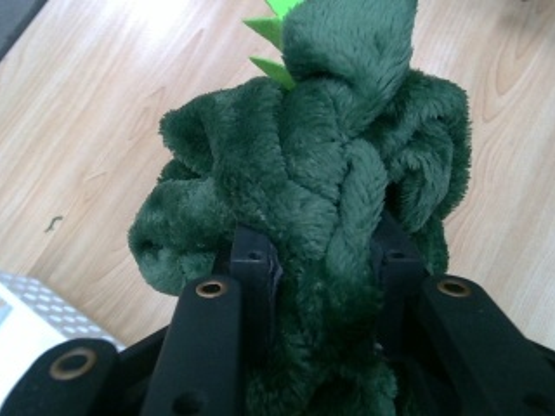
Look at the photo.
From the look of it, the point at (x=540, y=104) is 30 cm from the camera.
The direct distance between the dark green plush toy at (x=318, y=172) and the point at (x=318, y=394) works out to 5 cm.
In camera coordinates, the dark green plush toy at (x=318, y=172) has a depth of 8 cm.
Comparing the point at (x=417, y=295) with the point at (x=545, y=267), the nearer to the camera is the point at (x=417, y=295).
In terms of distance to the camera, between the point at (x=458, y=236) and the point at (x=318, y=394) the larger belongs to the point at (x=458, y=236).
The point at (x=84, y=184) lies at roughly 34 cm from the camera.
In camera coordinates, the point at (x=238, y=331) has a depth of 6 cm.
